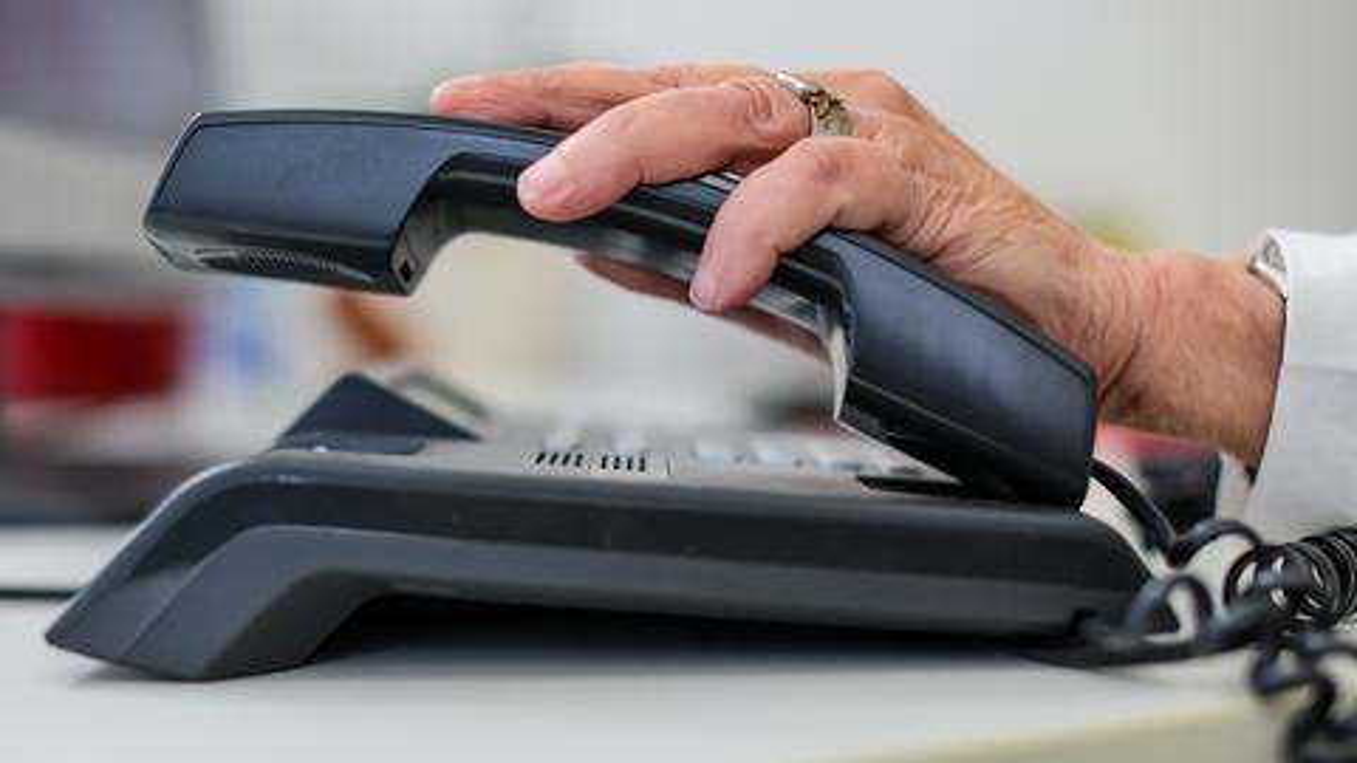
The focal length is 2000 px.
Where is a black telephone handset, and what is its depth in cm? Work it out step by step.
Position in the image: (467, 179)
Edge pixels: (179, 145), (1087, 408)
Apparent size = sqrt((1087 - 179)^2 + (408 - 145)^2) = 945 px
Physical size ≈ 20.0 cm
Depth = focal length * physical size / apparent size = 2000 * 20.0 / 945 = 42.3 cm
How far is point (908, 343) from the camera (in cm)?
41.5
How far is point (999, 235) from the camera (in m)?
0.487
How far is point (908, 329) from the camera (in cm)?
41.5
